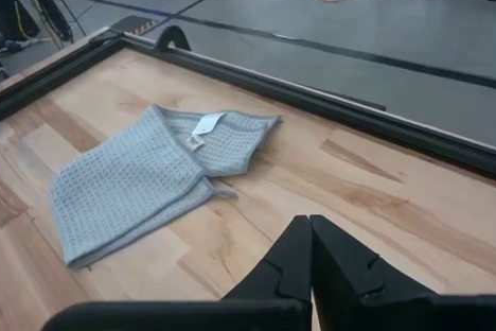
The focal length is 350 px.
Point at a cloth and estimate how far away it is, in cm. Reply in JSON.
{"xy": [135, 183], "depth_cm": 41.5}
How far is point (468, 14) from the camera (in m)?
2.200
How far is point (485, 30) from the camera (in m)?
2.036
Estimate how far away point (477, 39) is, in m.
1.987
